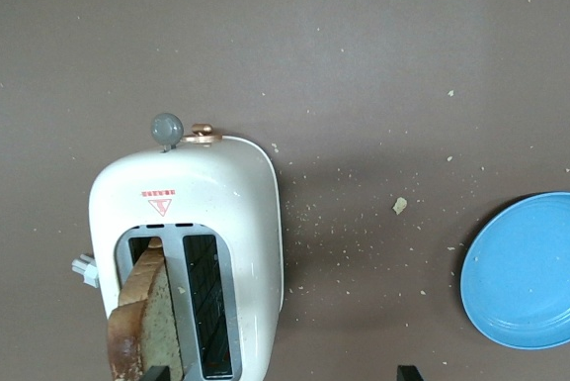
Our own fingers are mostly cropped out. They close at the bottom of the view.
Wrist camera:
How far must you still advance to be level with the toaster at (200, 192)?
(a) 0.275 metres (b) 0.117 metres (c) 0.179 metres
b
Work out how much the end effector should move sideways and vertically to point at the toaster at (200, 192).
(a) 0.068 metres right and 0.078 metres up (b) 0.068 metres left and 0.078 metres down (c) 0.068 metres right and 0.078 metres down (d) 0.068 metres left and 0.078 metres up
d
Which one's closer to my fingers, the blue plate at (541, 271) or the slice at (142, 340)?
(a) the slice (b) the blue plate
a
